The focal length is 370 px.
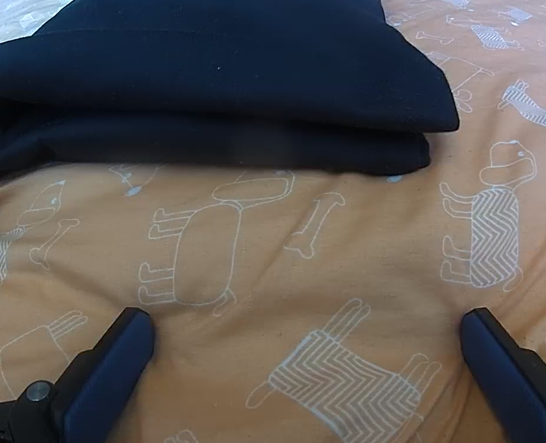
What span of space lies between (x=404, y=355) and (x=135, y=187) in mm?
105

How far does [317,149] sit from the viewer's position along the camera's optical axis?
117mm

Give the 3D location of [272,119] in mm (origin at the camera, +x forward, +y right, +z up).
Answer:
(117, -1, 33)

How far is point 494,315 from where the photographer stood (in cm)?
8.6

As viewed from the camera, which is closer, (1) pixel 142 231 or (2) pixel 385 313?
(2) pixel 385 313

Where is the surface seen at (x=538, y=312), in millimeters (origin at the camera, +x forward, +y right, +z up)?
(84, 77, -28)

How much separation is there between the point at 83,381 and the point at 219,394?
0.033m

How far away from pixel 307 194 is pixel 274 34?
6.3cm

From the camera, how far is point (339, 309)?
0.094 m

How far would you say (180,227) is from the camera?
11.5 cm

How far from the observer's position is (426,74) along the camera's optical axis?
0.113 metres

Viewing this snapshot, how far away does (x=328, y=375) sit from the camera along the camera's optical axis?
3.29 inches

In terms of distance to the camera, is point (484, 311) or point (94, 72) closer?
point (484, 311)

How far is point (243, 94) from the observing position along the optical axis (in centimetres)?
11.0

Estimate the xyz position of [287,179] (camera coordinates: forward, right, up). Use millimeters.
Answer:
(122, 5, 14)

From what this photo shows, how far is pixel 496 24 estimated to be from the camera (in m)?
0.204

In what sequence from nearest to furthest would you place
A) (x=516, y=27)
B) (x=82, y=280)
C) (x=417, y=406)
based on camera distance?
(x=417, y=406), (x=82, y=280), (x=516, y=27)

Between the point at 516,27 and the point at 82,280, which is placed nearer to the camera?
the point at 82,280

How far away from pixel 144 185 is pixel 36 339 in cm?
6.7

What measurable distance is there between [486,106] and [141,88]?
0.145m

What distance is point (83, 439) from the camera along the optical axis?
0.200ft

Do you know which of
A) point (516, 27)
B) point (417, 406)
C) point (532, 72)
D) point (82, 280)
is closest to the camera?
point (417, 406)

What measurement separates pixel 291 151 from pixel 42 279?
98mm
